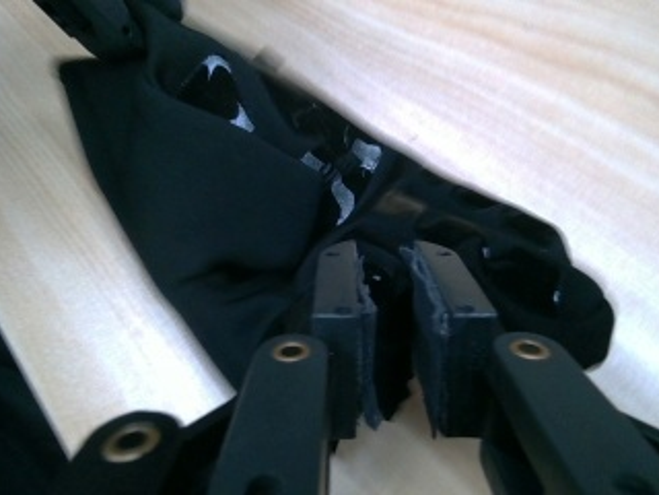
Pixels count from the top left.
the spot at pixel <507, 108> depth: 16.9 centimeters
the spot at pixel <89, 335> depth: 15.9 centimeters
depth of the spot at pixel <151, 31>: 15.2 centimeters
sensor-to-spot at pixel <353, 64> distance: 19.4 centimeters
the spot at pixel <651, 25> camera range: 17.5 centimeters
